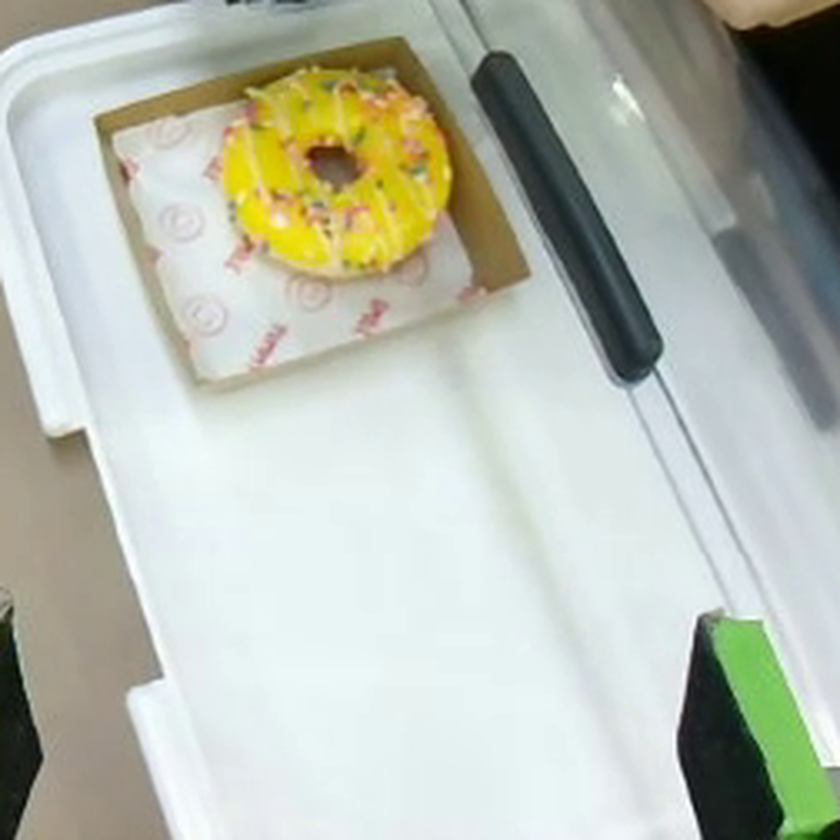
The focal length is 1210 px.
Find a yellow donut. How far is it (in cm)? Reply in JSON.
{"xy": [365, 218], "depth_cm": 48.2}
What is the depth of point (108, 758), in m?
0.411
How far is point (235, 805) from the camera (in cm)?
39.8
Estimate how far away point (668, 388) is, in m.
0.491
